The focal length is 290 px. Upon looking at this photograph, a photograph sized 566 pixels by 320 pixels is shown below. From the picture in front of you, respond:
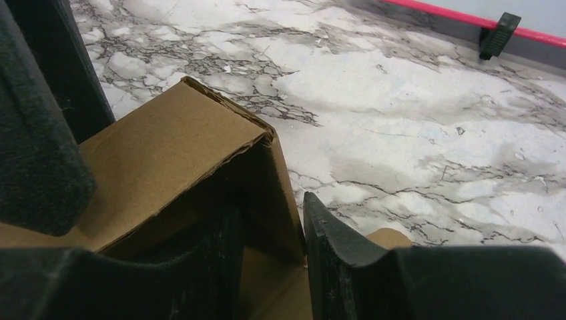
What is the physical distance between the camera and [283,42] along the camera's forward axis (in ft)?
0.842

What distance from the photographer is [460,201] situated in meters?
0.180

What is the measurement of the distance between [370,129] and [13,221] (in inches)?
7.63

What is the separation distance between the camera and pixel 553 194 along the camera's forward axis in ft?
0.603

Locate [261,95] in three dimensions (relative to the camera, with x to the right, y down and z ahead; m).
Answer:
(-0.017, -0.051, 0.223)

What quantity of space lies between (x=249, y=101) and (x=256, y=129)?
0.136 metres

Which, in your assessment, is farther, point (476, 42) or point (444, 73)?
point (476, 42)

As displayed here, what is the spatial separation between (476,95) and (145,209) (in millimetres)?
250

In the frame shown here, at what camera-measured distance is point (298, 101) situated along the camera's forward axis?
221 mm

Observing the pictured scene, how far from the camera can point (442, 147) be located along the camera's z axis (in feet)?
0.660

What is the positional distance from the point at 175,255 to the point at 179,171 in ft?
0.084

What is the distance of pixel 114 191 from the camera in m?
0.086

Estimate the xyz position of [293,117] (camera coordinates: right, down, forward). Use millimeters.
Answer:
(6, -33, 213)

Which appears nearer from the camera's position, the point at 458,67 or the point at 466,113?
the point at 466,113

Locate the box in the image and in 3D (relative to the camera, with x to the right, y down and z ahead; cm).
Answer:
(167, 153), at (-3.7, -0.3, 9.1)

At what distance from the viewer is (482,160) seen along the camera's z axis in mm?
196

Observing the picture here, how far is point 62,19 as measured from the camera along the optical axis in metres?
0.096

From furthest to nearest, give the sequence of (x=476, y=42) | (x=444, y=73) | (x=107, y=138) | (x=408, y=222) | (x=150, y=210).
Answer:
(x=476, y=42)
(x=444, y=73)
(x=408, y=222)
(x=107, y=138)
(x=150, y=210)
